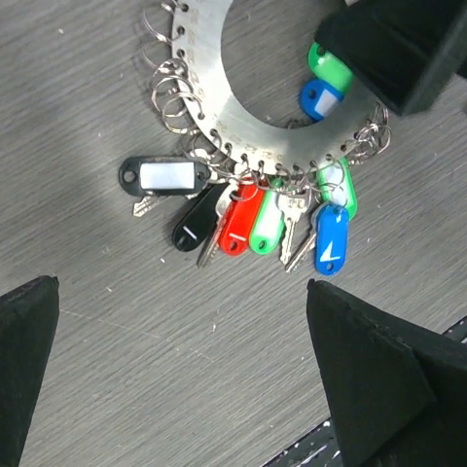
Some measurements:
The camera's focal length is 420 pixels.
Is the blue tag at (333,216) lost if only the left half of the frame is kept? yes
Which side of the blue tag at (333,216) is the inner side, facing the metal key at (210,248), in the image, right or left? left
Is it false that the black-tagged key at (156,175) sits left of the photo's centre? no
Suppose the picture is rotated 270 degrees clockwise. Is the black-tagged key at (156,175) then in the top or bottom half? bottom
